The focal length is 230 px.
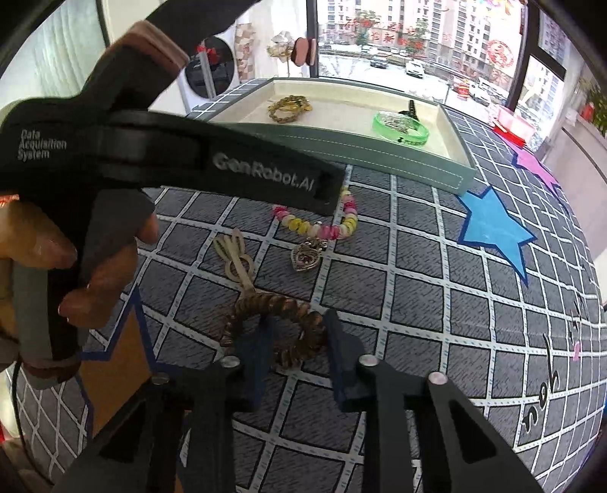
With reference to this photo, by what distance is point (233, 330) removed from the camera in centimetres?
12.2

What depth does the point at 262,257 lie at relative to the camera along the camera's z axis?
0.15 m

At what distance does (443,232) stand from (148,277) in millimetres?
232

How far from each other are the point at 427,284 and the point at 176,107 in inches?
46.96

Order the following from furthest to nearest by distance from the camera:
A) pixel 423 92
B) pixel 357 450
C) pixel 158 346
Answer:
pixel 423 92 > pixel 158 346 > pixel 357 450

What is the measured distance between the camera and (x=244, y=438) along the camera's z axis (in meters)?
0.09

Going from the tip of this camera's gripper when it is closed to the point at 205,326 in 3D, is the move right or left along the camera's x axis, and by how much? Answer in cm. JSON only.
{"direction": "left", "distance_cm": 5.6}

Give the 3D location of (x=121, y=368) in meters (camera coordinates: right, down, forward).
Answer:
(-0.118, 0.074, 0.110)

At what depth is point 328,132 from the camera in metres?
0.18

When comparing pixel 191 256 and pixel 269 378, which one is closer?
pixel 269 378

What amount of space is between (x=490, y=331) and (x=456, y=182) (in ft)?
0.45

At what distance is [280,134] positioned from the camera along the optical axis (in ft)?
0.66

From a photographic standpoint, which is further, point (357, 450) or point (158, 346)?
point (158, 346)

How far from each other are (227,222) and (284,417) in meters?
0.14

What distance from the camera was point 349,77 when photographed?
1542mm

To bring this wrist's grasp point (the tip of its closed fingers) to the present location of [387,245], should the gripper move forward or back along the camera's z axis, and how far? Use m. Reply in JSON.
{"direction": "forward", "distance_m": 0.026}

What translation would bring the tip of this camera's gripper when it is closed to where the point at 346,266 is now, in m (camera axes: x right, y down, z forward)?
(0.031, -0.032, 0.018)

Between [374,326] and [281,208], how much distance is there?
0.10 metres

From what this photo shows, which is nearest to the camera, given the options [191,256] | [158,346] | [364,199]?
[158,346]

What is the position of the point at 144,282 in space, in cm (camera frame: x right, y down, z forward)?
(-11.3, 1.7, 14.6)

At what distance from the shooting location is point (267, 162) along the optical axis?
6.5 centimetres

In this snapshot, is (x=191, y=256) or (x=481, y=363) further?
(x=191, y=256)

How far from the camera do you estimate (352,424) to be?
0.316 feet

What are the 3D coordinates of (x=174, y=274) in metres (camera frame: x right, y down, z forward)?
(-0.086, 0.011, 0.149)

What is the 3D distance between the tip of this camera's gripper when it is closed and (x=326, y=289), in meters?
0.03

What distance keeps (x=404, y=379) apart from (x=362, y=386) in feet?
0.05

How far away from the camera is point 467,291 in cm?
13.2
